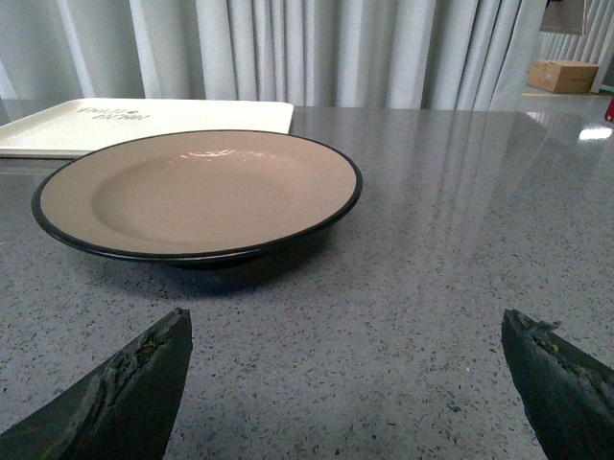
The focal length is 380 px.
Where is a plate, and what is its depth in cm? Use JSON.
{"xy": [195, 196], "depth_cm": 31.6}
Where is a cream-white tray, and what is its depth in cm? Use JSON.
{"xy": [80, 126], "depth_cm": 56.6}
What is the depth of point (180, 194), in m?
0.317
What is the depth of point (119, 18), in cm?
66.3
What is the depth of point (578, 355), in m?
0.079
